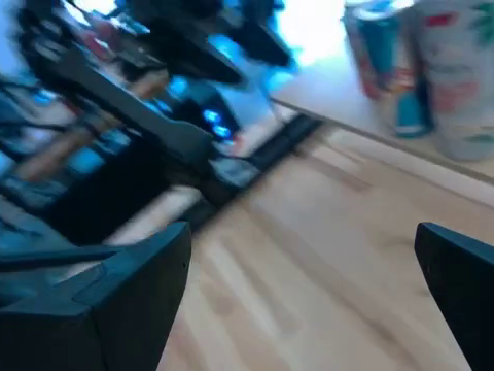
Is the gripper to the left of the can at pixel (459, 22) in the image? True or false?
true
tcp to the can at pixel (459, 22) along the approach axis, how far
14.6 centimeters
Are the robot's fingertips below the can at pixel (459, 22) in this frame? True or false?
true
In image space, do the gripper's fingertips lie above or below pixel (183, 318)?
above
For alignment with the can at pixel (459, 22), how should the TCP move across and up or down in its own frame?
right by 10.6 centimeters, up by 7.8 centimeters
